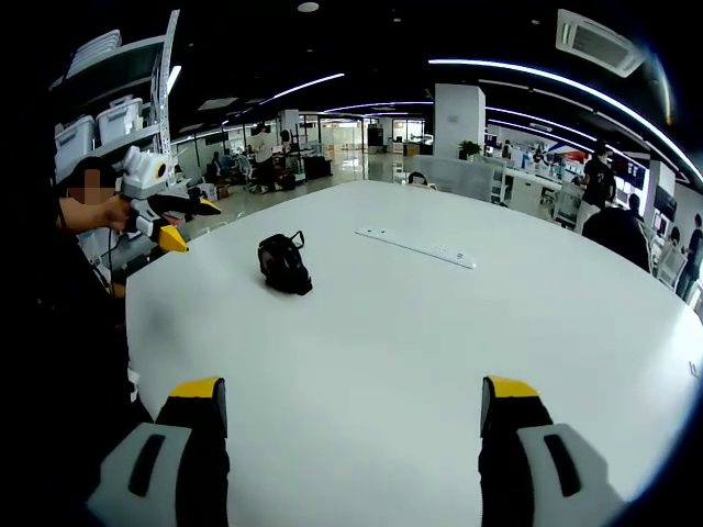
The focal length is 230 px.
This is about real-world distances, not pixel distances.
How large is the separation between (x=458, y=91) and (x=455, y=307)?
5354 millimetres

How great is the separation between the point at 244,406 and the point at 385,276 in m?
0.31

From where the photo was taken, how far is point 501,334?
10.87 inches

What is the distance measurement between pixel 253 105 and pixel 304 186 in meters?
3.28

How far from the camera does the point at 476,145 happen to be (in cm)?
256.0

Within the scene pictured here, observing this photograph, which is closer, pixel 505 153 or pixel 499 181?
pixel 499 181

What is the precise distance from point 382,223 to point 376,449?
0.55m

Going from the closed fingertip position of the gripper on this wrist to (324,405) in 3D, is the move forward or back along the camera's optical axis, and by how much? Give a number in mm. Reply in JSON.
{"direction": "forward", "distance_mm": 86}

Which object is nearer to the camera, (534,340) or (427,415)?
(427,415)

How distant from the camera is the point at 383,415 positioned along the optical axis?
200mm

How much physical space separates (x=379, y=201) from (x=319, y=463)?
79.4 centimetres

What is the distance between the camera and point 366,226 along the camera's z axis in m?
0.61

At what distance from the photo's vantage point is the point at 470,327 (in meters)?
0.29

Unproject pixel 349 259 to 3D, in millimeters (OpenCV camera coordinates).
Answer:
(-13, -23, 465)

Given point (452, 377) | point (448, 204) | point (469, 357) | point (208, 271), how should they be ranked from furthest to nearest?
point (448, 204)
point (208, 271)
point (469, 357)
point (452, 377)

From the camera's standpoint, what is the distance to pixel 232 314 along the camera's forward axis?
33.2 centimetres

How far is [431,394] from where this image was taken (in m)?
0.22

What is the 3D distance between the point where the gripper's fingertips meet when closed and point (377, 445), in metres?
0.11

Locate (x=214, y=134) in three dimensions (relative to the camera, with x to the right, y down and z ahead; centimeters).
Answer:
(-382.6, -369.9, 460.9)

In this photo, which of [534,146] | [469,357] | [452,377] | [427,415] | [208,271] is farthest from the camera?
[534,146]

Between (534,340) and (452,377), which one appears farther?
(534,340)

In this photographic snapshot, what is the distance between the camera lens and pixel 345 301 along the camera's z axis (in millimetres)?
357

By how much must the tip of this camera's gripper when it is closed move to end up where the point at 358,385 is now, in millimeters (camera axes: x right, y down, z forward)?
(-1, 64, 107)

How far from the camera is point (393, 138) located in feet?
17.30

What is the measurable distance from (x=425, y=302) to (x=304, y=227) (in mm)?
411

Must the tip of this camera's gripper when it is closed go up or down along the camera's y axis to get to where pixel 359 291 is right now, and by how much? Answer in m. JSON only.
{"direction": "up", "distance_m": 0.029}

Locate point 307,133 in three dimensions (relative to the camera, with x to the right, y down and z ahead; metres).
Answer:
(-1.329, -3.724, 5.387)
